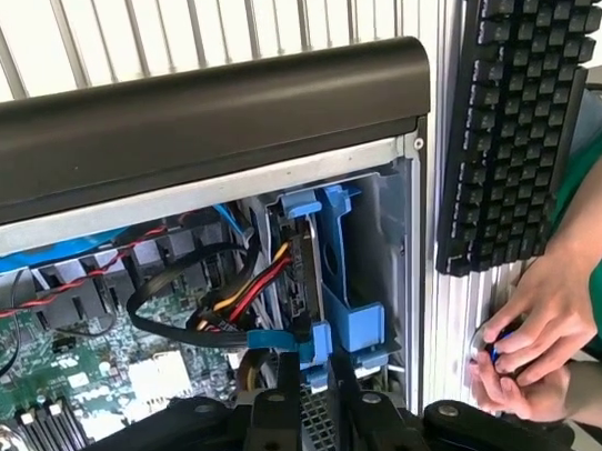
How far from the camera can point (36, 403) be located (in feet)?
1.090

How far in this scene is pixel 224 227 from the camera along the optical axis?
0.255 meters

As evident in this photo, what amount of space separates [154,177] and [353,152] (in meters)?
0.082

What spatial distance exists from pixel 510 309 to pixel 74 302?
442 millimetres

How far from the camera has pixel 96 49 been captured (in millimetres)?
288

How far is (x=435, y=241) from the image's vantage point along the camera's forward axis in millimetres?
453

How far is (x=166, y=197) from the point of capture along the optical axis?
16.5cm

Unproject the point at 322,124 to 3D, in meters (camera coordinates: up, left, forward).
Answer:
(0.040, -0.008, 0.177)

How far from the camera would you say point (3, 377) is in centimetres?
31.6

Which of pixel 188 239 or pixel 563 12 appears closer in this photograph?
pixel 188 239

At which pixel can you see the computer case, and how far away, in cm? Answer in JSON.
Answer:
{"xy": [170, 119], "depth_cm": 15.7}

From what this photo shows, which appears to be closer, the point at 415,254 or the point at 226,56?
the point at 415,254

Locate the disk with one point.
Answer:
(337,297)

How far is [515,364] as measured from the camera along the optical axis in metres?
0.468

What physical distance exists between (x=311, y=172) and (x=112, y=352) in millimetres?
255

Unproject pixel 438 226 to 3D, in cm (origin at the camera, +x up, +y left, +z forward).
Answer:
(-0.1, -13.8, 44.6)

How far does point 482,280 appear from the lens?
0.495 meters

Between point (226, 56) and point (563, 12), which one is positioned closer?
point (226, 56)

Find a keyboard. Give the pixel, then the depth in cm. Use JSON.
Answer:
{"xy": [525, 108], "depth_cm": 38.6}

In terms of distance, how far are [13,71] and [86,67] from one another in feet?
0.144
